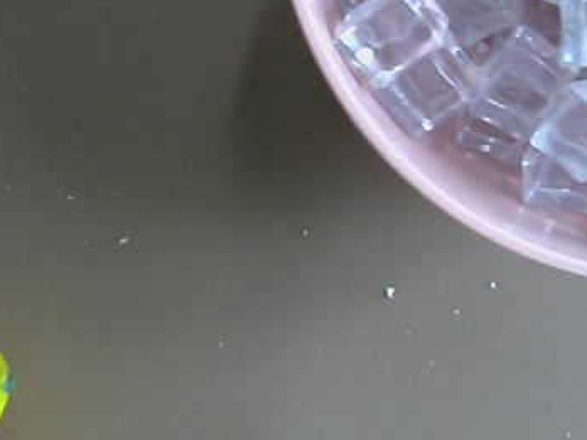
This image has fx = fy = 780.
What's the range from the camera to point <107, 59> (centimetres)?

28.6

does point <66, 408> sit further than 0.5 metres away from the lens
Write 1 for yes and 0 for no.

0

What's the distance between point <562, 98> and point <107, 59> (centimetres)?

16.4

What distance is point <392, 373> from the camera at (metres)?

0.292

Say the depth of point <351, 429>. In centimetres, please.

29.5

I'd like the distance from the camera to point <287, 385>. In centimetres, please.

29.5

